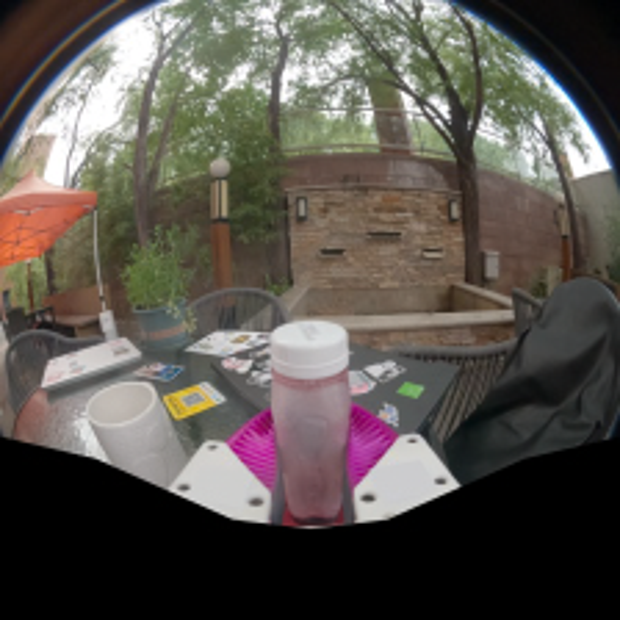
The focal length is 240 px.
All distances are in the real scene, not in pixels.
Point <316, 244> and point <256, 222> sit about 0.89m from each other.
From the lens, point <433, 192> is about 2.83m away.
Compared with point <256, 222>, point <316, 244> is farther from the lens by 0.50m.
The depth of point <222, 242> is 2.40m.
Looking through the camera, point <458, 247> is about 2.96m away.
